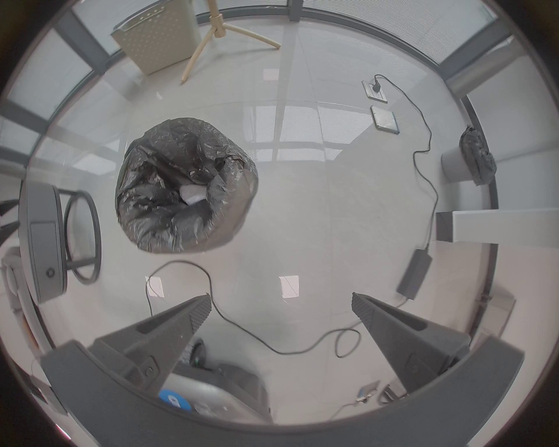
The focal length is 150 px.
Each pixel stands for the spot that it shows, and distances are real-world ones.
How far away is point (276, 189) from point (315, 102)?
14.99 inches

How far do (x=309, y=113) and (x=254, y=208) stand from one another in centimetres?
39.8

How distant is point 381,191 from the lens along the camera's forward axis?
0.490 meters

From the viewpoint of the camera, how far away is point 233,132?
0.450 metres

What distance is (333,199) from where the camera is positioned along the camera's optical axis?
0.475 m

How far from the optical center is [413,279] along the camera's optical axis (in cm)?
45.9

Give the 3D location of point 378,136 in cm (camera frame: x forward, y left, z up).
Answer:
(48.9, -40.1, 35.1)

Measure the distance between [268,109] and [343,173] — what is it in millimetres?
347

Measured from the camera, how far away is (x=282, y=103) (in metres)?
0.460

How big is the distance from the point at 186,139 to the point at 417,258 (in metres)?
0.831

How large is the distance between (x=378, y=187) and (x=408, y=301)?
0.541 metres

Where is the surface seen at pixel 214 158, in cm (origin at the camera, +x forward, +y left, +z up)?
(21.6, 10.2, 10.1)

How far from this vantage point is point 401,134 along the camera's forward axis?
1.638 ft

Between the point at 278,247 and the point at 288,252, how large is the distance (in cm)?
3.6

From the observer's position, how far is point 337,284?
48.0 centimetres

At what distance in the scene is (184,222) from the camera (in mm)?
218

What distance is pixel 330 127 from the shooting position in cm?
47.3

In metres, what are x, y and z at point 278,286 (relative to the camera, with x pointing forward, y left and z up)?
(0.465, 0.003, -0.203)
